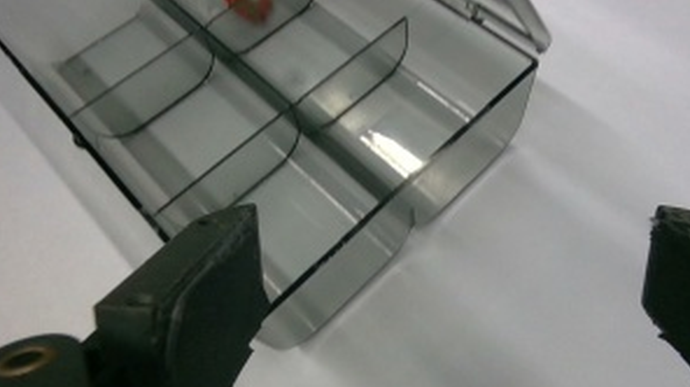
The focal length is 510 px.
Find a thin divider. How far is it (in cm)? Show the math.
Pixel: (374, 64)
Opposite edges: (301, 121), (406, 40)
Span in pixels = √((406 - 301)² + (121 - 40)²) = 133 px
Physical span ≈ 5.6 cm
Distance from the camera = focal length · physical span / span in pixels = 510 · 5.6 / 133 = 21.5 cm
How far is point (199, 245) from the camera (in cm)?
7.4
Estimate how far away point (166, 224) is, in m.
0.172
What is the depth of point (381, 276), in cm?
18.2
